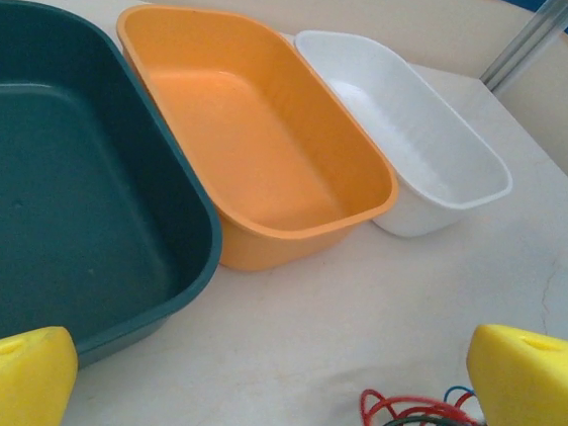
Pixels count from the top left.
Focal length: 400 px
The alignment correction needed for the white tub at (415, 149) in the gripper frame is 17.2 cm right and 7.6 cm down.
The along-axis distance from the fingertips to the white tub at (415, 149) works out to 37.4 cm.
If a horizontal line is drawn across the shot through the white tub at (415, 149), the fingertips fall below it.
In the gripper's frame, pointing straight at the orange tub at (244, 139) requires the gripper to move down.
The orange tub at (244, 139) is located 28.7 cm from the end effector's fingertips.
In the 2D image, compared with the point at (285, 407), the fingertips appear higher.
